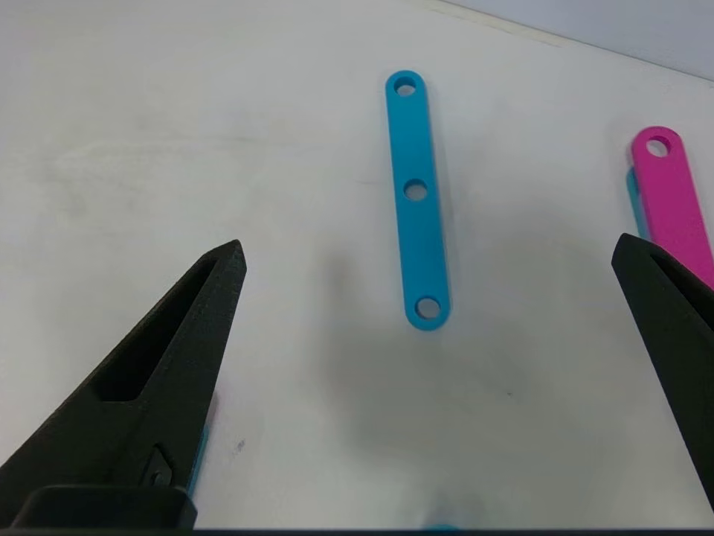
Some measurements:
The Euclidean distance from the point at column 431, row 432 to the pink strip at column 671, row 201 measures 129 mm.
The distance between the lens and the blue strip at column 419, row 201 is 200 mm.
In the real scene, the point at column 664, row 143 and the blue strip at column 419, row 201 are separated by 104 mm, point to point.
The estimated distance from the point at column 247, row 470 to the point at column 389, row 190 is 127 mm.
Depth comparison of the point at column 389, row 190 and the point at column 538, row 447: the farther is the point at column 389, row 190.
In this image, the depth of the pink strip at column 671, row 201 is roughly 180 mm.
